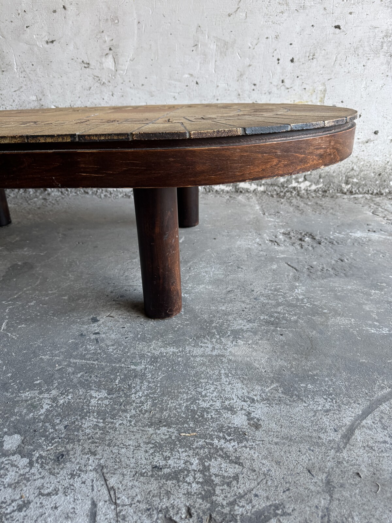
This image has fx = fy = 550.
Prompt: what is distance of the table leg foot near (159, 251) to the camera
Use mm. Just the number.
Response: 999

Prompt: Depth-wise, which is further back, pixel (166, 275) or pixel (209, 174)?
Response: pixel (166, 275)

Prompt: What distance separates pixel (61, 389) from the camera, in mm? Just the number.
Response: 876

